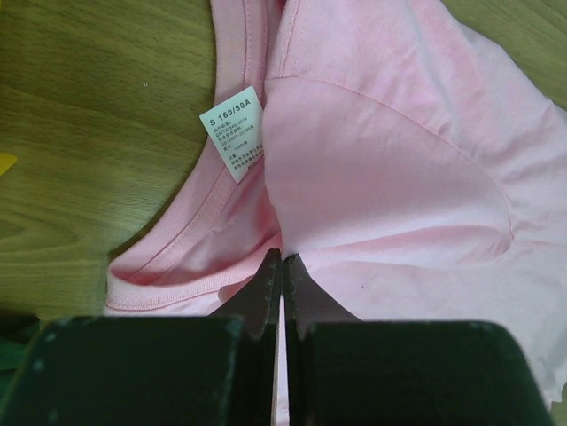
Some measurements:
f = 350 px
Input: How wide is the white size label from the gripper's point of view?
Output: 2.6 centimetres
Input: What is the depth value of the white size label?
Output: 18.1 centimetres
